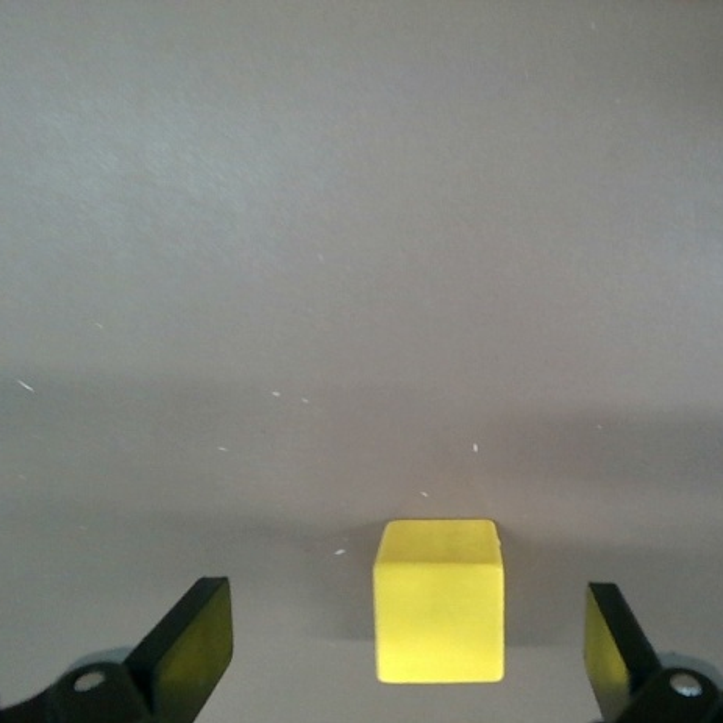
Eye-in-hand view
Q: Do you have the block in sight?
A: Yes.
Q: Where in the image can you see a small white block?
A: I can't tell, because I don't see any small white block.
